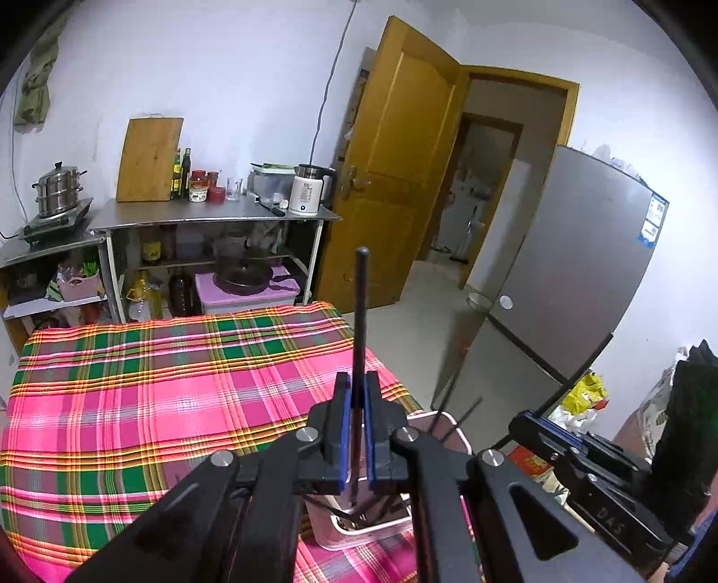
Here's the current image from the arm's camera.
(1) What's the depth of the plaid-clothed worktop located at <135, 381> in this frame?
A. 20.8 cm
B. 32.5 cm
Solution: B
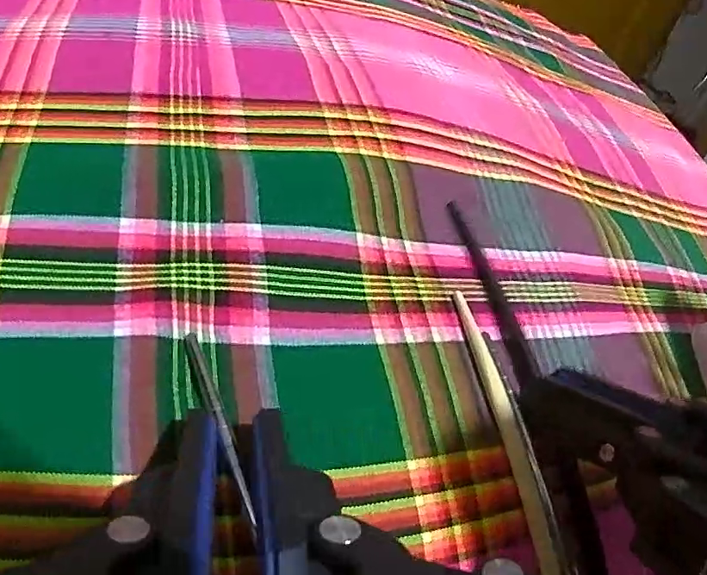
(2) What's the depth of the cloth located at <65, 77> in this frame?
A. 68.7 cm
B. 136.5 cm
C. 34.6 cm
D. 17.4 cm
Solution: D
